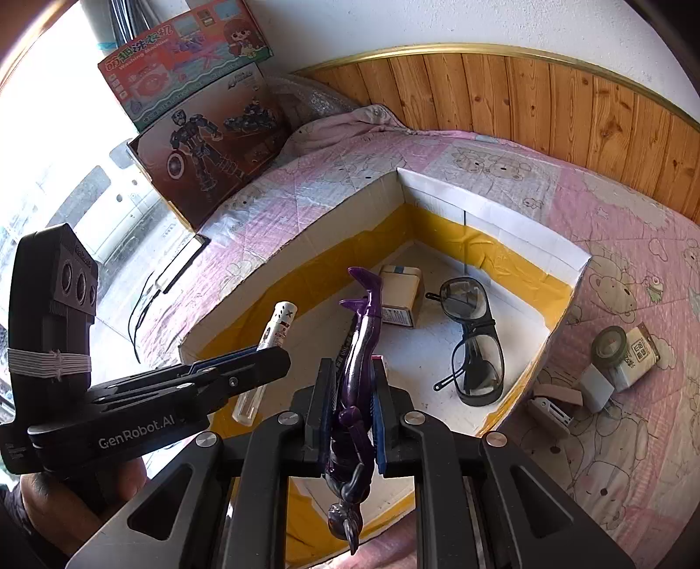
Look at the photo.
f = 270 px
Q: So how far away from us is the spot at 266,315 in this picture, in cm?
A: around 27.6 cm
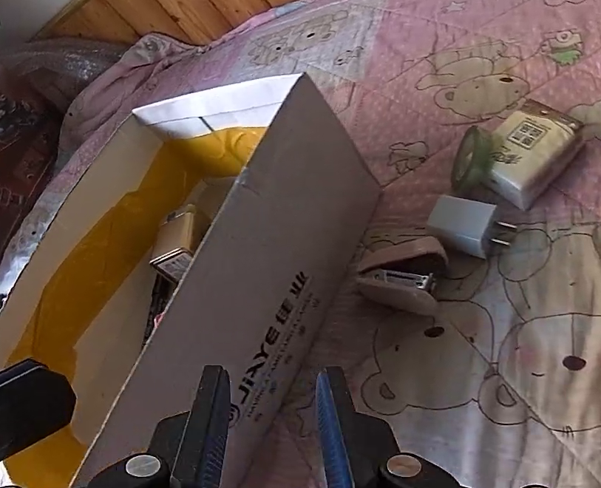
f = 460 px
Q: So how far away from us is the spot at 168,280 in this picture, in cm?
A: around 42.4 cm
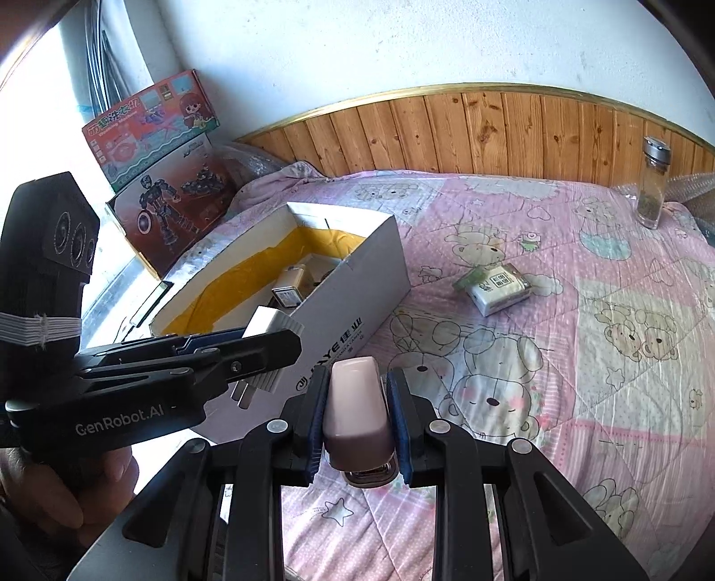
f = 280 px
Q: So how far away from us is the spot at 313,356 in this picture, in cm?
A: around 27.1 cm
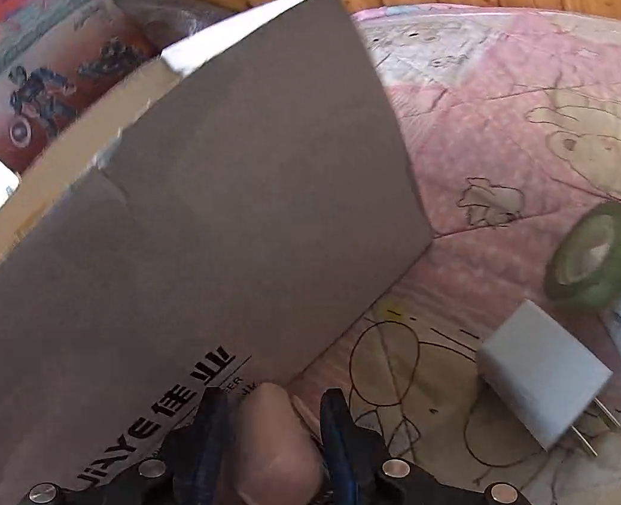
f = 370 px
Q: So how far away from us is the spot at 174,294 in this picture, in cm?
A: around 10.1 cm
